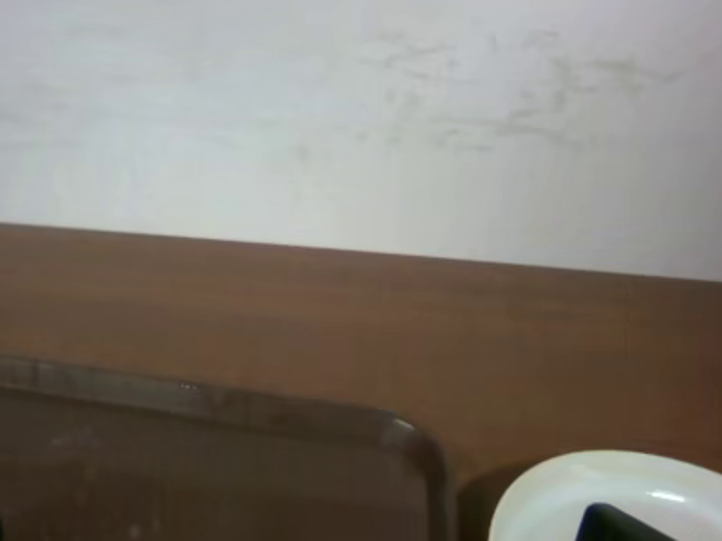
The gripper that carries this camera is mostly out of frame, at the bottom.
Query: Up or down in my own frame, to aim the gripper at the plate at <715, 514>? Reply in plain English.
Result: Go down.
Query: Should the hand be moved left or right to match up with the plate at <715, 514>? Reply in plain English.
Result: Right!
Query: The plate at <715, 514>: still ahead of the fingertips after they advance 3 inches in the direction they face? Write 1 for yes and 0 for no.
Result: 1
